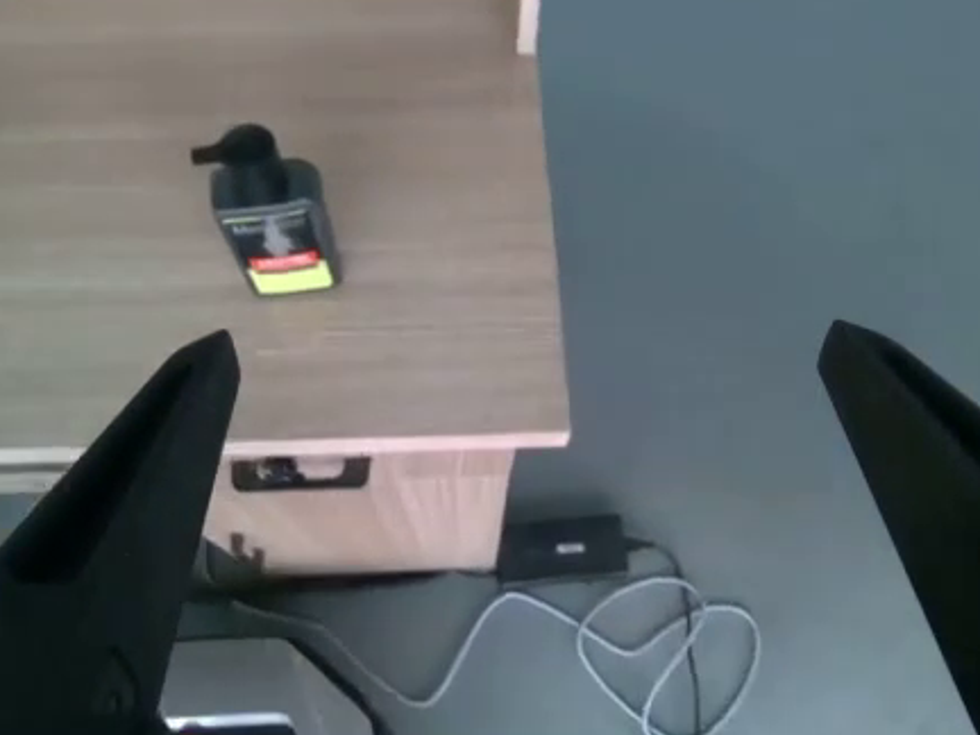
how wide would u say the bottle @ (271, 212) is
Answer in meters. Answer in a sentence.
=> The bottle @ (271, 212) measures 0.062 m across.
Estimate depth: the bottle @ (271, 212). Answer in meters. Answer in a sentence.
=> From the lens, the bottle @ (271, 212) is about 0.428 m away.
